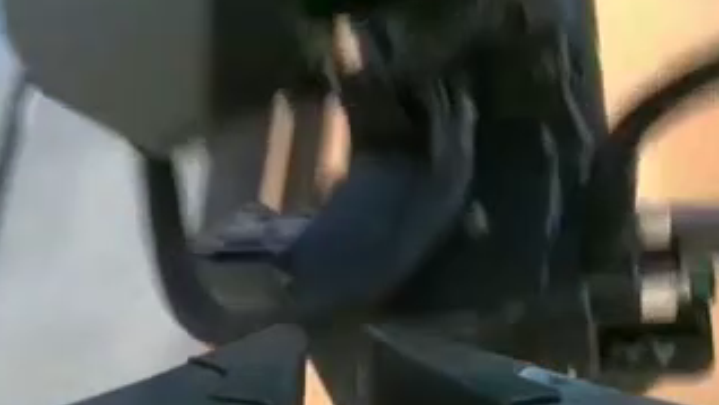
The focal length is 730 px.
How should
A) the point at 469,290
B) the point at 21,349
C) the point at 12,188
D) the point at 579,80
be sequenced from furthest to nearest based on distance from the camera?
1. the point at 12,188
2. the point at 21,349
3. the point at 579,80
4. the point at 469,290

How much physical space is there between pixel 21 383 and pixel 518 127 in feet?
5.262

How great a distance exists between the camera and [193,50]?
112mm

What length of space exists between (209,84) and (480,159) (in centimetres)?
5.7

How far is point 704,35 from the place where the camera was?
42.4 centimetres

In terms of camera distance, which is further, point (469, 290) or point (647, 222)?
point (647, 222)

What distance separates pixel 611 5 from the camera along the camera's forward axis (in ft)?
1.473

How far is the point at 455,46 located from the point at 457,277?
0.177ft

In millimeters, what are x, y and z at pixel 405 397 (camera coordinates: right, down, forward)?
(5, 23, 88)

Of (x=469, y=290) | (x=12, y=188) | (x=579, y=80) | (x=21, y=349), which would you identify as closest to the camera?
(x=469, y=290)

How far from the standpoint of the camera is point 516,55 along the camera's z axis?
16.5 cm

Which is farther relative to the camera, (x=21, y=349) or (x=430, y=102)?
(x=21, y=349)

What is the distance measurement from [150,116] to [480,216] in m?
0.063

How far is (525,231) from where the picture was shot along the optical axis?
13.7 cm

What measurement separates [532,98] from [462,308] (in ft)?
0.153

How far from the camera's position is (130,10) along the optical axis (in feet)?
0.367

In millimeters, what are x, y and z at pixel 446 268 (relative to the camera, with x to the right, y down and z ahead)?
(16, 13, 144)

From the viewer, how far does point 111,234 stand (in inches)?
61.57

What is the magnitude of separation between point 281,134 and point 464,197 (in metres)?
0.352

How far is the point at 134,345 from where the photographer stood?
4.696 ft

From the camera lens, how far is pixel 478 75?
0.161 meters

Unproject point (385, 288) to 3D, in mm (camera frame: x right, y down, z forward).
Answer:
(5, 17, 146)
